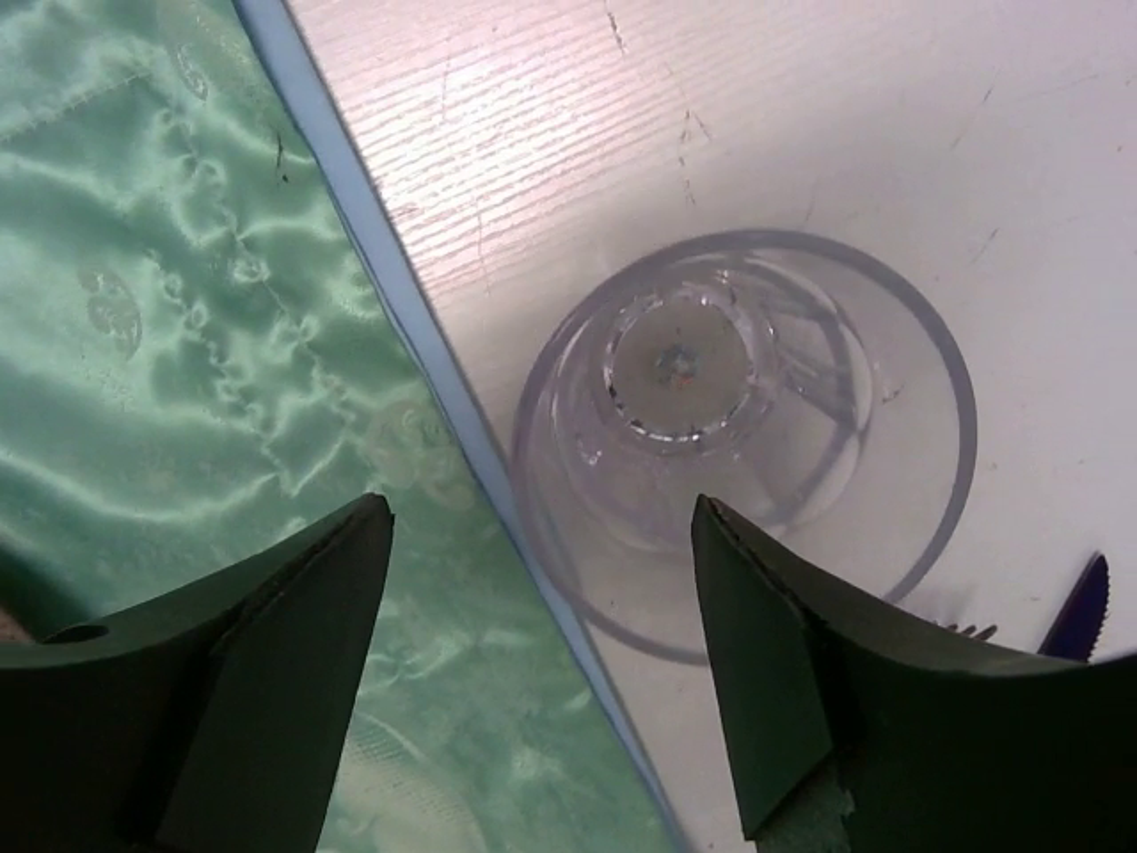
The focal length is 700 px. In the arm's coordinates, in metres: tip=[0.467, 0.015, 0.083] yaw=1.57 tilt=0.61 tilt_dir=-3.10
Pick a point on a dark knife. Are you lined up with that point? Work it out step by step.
Dark knife: pixel (1075, 631)
Where the gripper would land if lowered straight down: (555, 429)
Error right in the picture ≈ 0.176 m
Error up in the picture ≈ -0.069 m
Picture right, in the arm's axes = (cos(yaw), sin(yaw)) = (cos(1.57), sin(1.57)) = (0.001, 1.000)
Picture up, in the arm's axes = (-sin(yaw), cos(yaw)) = (-1.000, 0.001)
Move = error right * picture right + error up * picture up = 0.176 * (0.001, 1.000) + (-0.069) * (-1.000, 0.001) = (0.069, 0.176) m
New position = tip + move = (0.467, 0.015) + (0.069, 0.176) = (0.536, 0.191) m
Length of the move = sqrt(0.069^2 + 0.176^2) = 0.189 m
Lined up (within 0.02 m)? 0.189 >= 0.02, so no
